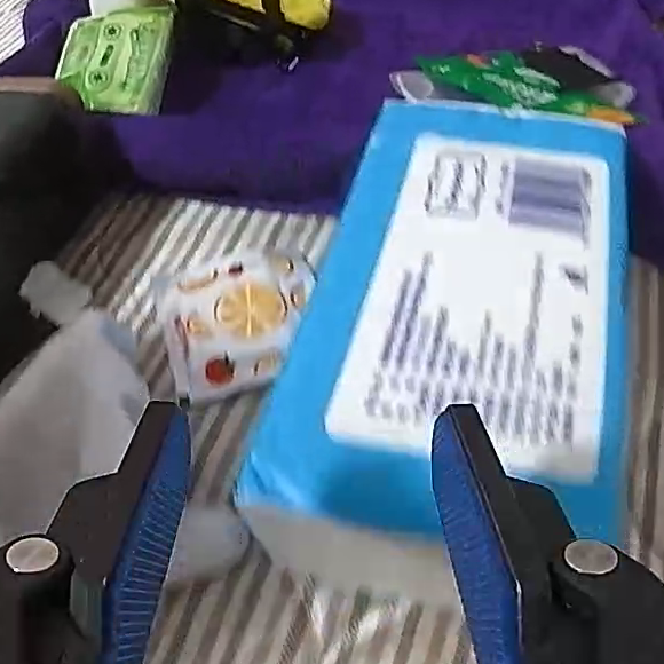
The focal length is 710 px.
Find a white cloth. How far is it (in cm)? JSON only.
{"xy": [54, 412], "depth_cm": 20.7}
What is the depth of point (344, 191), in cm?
28.7
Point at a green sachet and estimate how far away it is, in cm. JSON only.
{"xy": [512, 74], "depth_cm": 32.1}
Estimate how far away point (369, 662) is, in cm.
17.1
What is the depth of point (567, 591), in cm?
7.2
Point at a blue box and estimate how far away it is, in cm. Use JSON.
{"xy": [471, 287], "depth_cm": 18.4}
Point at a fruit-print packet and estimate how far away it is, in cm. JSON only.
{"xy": [236, 324], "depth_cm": 25.9}
